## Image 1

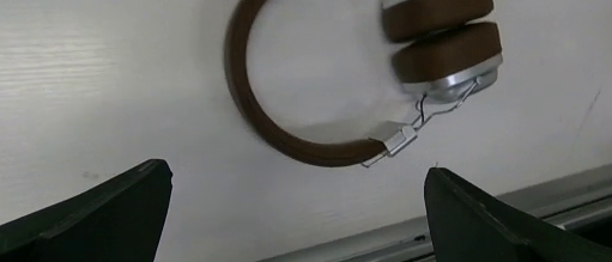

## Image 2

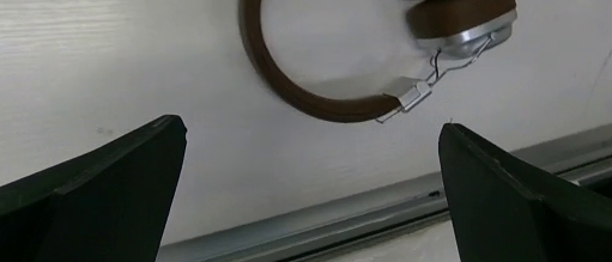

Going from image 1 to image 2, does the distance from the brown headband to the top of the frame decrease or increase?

decrease

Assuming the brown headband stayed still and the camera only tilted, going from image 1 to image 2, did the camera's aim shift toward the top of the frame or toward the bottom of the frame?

toward the bottom of the frame

